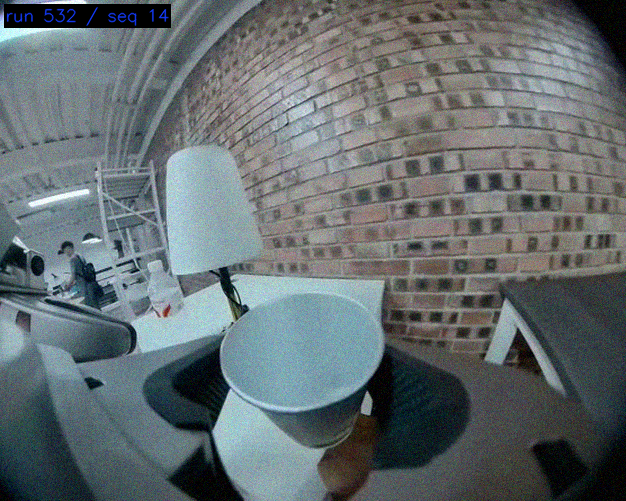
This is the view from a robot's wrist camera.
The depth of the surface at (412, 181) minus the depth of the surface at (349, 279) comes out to -173 mm.
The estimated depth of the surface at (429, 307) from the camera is 501 mm.
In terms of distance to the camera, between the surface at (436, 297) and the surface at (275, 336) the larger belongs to the surface at (436, 297).
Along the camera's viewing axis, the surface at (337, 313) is 89 mm out.
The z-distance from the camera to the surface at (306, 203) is 624 mm.
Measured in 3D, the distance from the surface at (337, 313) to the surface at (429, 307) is 585 mm.
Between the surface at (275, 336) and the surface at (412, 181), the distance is 536 mm.
